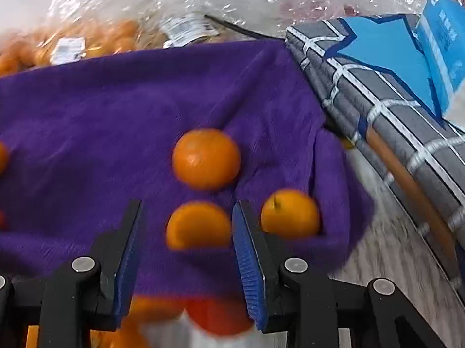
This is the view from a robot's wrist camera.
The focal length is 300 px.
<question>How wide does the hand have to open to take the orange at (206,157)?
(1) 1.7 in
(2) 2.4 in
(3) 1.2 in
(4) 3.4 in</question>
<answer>1</answer>
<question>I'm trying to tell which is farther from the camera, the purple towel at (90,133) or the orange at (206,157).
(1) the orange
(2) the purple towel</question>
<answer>2</answer>
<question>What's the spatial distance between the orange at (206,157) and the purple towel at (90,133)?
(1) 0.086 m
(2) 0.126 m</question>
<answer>2</answer>
